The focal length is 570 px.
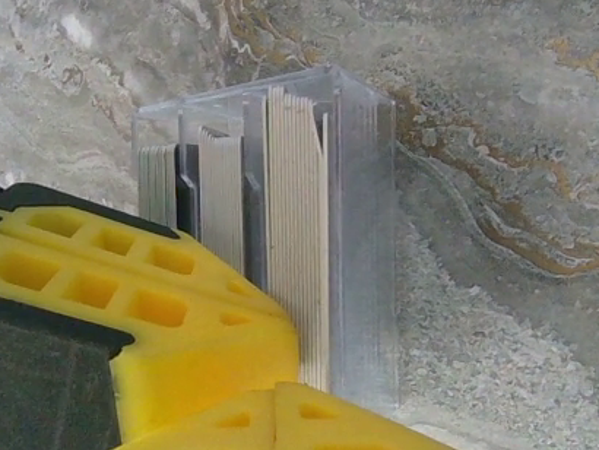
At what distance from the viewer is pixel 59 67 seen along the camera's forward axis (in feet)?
1.00

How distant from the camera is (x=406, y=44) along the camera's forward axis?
180 mm

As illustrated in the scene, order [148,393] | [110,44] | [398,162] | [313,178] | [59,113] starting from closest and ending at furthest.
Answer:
1. [148,393]
2. [313,178]
3. [398,162]
4. [110,44]
5. [59,113]

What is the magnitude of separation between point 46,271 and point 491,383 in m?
0.13

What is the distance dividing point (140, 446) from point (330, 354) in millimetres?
55

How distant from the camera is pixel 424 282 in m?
0.18

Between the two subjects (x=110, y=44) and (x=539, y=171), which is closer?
(x=539, y=171)

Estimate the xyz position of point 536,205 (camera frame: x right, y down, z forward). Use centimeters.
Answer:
(6.6, -0.6, 16.2)

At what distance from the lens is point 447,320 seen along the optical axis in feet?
0.59

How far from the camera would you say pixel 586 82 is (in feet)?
0.50

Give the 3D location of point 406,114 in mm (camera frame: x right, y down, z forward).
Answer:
(34, -35, 183)

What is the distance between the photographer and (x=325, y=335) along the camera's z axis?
11.8 cm

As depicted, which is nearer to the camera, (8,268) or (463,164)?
(8,268)

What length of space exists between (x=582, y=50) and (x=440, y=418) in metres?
0.12

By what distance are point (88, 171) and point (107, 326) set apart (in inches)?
8.91

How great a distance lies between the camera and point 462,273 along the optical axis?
0.18m

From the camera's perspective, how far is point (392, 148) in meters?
0.18

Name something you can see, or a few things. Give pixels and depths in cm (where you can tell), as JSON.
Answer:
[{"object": "clear plastic box", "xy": [361, 228]}, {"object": "credit cards", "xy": [295, 228], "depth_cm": 12.0}]
